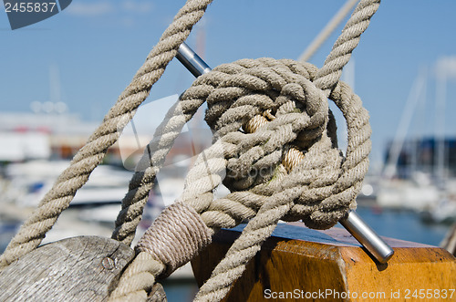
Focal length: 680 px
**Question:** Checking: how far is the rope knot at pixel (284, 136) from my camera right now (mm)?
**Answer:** 800

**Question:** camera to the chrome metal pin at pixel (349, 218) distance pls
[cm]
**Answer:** 81.1

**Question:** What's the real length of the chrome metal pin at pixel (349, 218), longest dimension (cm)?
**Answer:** 35.4

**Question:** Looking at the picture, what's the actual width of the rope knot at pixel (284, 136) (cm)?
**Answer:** 22.7

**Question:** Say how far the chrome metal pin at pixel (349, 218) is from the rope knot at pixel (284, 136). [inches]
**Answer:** 5.0

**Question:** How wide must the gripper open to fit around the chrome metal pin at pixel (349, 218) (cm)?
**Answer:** 1.9

